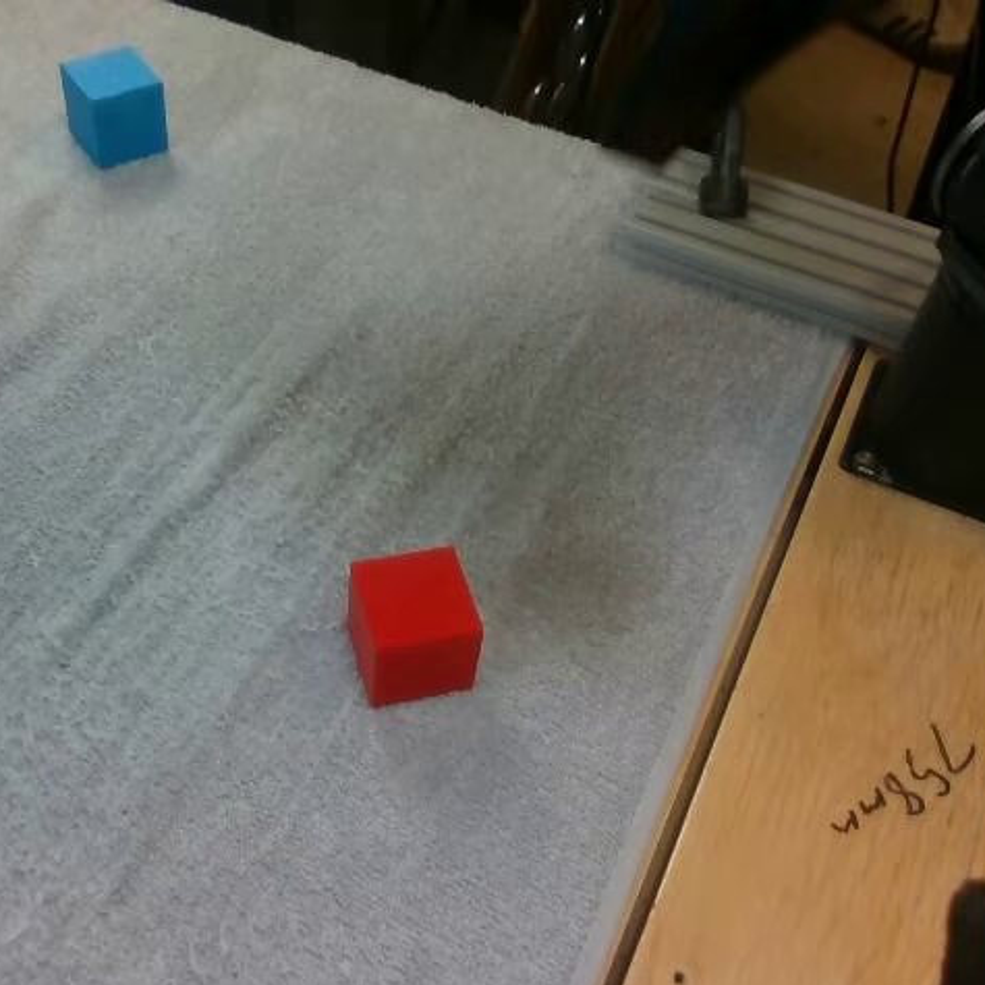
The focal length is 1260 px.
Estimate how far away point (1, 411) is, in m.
0.523
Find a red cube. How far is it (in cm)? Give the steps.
Position in the image: (415, 623)
Edge pixels: (402, 557), (429, 696)
Apparent size = √((429 − 402)² + (696 − 557)²) = 142 px
Actual size ≈ 5.0 cm
Distance from the camera = focal length × actual size / apparent size = 1260 × 5.0 / 142 = 44.4 cm
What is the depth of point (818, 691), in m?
0.453
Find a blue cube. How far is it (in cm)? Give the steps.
Position in the image: (110, 88)
Edge pixels: (69, 118), (162, 96)
Apparent size = √((162 − 69)² + (118 − 96)²) = 96 px
Actual size ≈ 4.8 cm
Distance from the camera = focal length × actual size / apparent size = 1260 × 4.8 / 96 = 63.0 cm
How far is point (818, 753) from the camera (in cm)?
43.6
